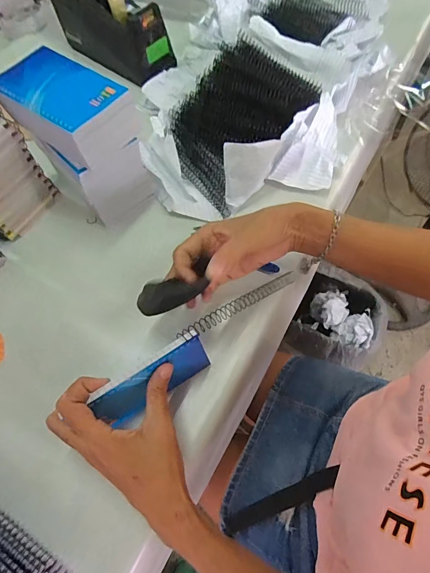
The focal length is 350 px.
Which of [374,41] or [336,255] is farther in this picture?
[374,41]

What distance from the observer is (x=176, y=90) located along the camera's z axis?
583 mm

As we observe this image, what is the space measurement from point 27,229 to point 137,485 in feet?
1.186

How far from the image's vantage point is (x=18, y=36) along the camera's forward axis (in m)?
0.694

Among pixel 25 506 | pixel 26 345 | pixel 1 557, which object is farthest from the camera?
pixel 26 345

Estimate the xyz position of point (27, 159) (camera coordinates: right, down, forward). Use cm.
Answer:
(-21.9, -14.5, 46.4)

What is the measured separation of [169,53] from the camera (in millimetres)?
617

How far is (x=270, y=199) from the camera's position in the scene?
19.51 inches

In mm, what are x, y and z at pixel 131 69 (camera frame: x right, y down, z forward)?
(-124, -331, 610)

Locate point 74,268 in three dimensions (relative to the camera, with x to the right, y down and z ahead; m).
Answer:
(-0.173, -0.017, 0.467)

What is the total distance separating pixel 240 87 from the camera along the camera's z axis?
532mm

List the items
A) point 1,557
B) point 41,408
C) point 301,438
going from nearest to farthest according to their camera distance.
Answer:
point 1,557 < point 41,408 < point 301,438

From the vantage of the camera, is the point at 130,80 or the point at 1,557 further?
the point at 130,80

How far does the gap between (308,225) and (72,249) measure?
0.988ft

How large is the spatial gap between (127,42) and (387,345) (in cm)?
108.7

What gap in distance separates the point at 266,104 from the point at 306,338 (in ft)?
1.821

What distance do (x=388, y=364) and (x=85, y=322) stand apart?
1.032 m

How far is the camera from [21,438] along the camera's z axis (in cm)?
35.7

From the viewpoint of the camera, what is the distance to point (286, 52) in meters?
0.581

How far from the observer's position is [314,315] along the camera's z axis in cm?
92.4

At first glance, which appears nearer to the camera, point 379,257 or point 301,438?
point 379,257

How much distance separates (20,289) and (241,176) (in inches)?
11.88

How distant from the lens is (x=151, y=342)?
39.9 centimetres
